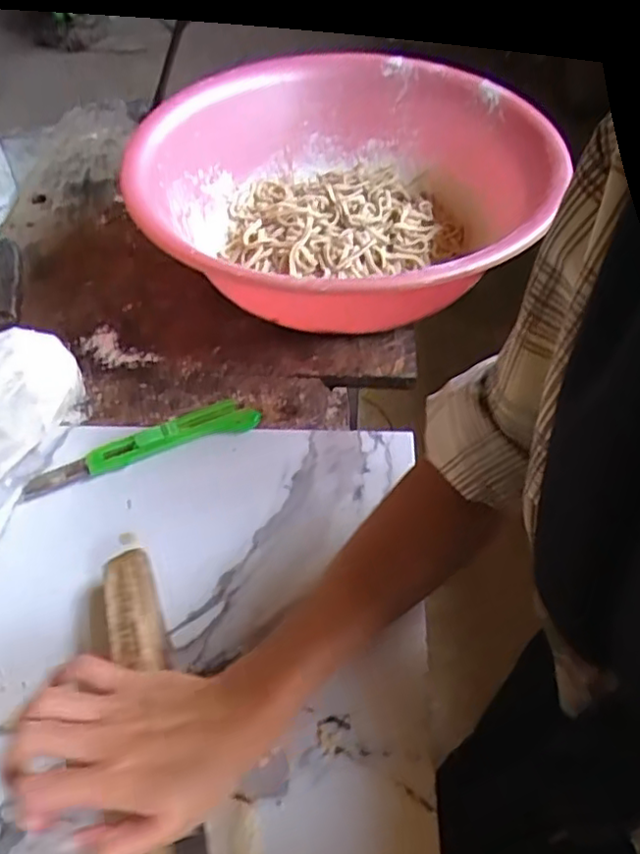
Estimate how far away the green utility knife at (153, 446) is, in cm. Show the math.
Edges: (22, 489), (261, 413)
Actual span parallel to the image plane ≈ 20.6 cm
Apparent span = √((261 − 22)² + (489 − 413)²) = 251 px
Focal length ≈ 650 px
Depth = focal length × actual span ÷ apparent span = 650 × 20.6 ÷ 251 = 53.3 cm
